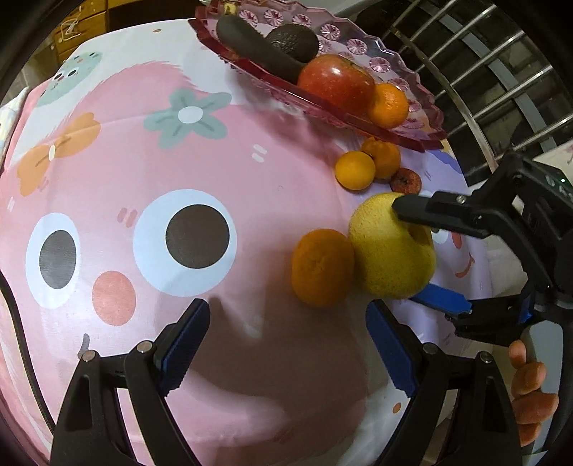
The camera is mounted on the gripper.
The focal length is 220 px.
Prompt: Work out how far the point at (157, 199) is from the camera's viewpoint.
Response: 12.6cm

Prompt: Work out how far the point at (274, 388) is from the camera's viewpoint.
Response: 12.3cm

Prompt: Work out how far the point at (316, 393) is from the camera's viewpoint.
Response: 13.2cm

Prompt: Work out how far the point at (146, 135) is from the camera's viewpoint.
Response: 13.1cm

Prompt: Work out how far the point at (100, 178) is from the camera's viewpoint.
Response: 11.2cm

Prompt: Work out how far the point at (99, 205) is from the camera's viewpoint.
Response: 11.0cm

